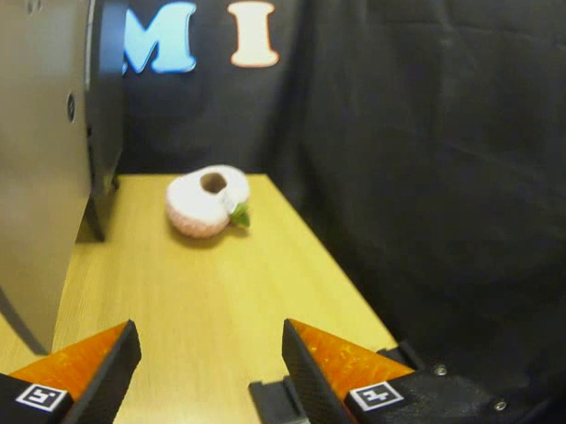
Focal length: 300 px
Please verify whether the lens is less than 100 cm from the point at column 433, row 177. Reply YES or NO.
YES
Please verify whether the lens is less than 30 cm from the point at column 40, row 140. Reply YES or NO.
YES
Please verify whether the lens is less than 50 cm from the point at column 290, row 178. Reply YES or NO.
NO
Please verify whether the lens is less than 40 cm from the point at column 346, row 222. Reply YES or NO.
NO
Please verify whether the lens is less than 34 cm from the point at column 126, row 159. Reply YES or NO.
NO
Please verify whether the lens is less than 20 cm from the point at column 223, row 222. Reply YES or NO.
NO
